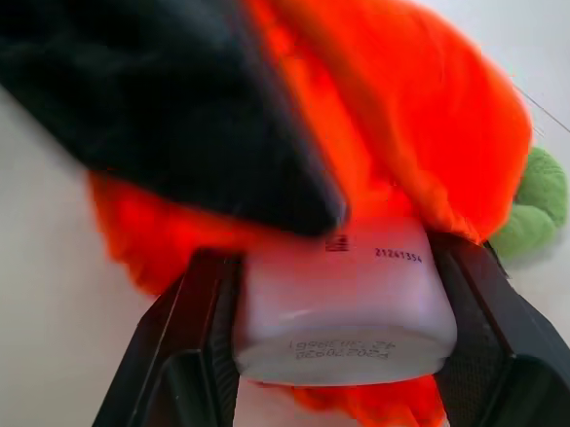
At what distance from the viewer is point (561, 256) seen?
16.7cm

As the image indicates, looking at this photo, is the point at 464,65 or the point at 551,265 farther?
the point at 551,265

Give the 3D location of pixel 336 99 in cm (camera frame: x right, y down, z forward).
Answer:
(1.0, -2.1, 7.2)

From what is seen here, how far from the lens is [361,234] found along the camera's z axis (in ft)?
0.24

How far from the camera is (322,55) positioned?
7.0cm

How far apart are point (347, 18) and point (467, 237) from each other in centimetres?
5.1

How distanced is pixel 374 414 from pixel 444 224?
5.2cm

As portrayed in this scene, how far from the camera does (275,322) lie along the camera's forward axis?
0.217 feet

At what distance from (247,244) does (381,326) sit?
1.19 inches

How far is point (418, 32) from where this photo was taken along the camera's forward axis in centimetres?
7.3

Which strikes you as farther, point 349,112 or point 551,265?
point 551,265

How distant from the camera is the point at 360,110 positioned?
7.3 cm

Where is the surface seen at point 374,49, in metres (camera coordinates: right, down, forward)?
(0.016, -0.030, 0.070)

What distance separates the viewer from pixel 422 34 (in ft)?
0.24

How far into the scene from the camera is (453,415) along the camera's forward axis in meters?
0.07
